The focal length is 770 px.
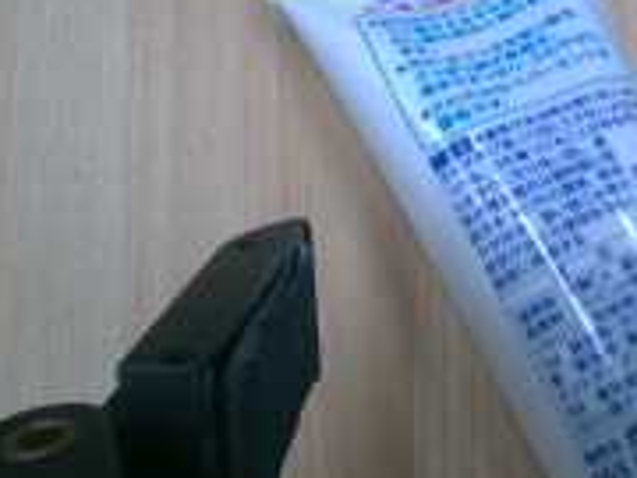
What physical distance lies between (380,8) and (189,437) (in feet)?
0.312

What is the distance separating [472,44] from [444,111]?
1.8cm

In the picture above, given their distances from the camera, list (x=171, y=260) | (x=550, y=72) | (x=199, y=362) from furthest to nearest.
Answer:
1. (x=171, y=260)
2. (x=550, y=72)
3. (x=199, y=362)

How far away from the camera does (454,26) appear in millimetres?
136

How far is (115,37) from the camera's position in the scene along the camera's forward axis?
154 millimetres

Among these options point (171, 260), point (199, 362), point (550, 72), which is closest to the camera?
point (199, 362)

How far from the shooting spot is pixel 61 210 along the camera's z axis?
0.147 metres

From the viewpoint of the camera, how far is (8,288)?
0.475 ft

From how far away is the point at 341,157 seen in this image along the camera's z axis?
146mm

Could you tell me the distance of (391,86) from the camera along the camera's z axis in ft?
0.420

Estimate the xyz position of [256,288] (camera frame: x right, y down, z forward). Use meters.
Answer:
(-0.006, 0.005, 0.081)

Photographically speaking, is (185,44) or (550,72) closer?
(550,72)

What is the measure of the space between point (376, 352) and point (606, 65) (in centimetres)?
6.4

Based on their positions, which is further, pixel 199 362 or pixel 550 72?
pixel 550 72

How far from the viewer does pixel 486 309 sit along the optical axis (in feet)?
0.380

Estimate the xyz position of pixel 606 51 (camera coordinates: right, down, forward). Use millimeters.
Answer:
(49, -32, 125)

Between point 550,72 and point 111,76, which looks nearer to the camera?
point 550,72

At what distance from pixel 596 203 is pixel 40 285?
0.095 m

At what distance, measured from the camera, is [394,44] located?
13.2 centimetres

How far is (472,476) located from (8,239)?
9.0cm

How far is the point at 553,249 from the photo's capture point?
4.32 inches

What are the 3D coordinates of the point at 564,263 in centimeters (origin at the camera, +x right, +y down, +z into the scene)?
(3.6, 0.4, 10.9)

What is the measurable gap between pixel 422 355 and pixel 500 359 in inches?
0.88
